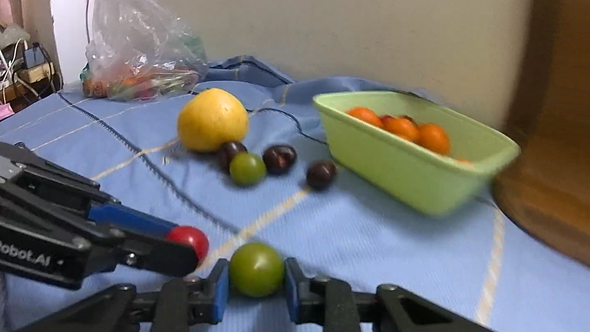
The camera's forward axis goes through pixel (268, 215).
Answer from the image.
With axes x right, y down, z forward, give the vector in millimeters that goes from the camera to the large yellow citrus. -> [-37, -62, 244]
